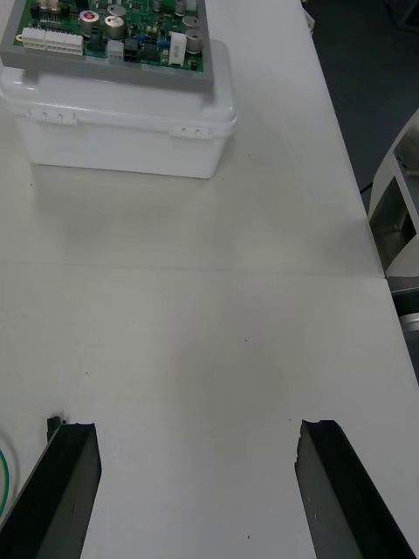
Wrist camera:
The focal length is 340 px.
Seen from the camera, the spot at pixel column 65, row 412 lies at a depth of 30.9 cm.
Comparing the spot at pixel column 79, row 17 and the spot at pixel column 400, row 169, the smaller distance from the camera belongs to the spot at pixel column 79, row 17.
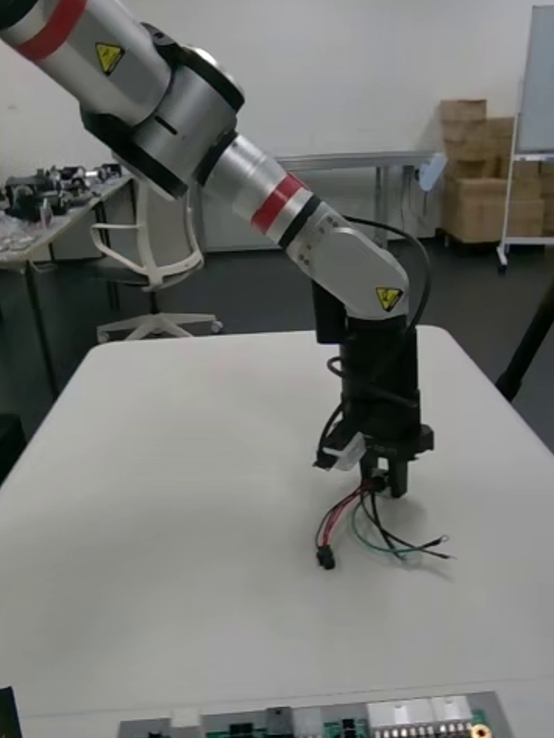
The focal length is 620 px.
Seen from the camera, the plug at pixel column 326, row 553 lies at a depth of 61.1 cm.
Comparing the spot at pixel column 415, row 145 and the spot at pixel column 63, row 439, the smaller distance from the camera belongs to the spot at pixel column 63, row 439.
